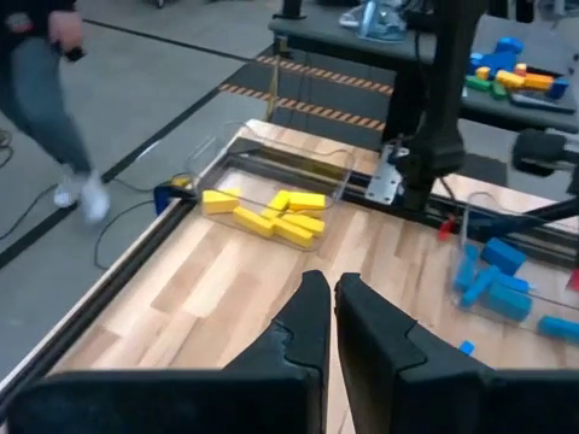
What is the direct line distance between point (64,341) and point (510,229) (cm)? Around 69.3 cm
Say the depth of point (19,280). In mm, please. Around 1607 mm
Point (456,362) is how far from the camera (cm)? Around 6.0 cm
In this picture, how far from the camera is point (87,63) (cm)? Around 309.3 cm
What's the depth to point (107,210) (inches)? Around 75.8 in
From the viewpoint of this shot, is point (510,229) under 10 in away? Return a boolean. False
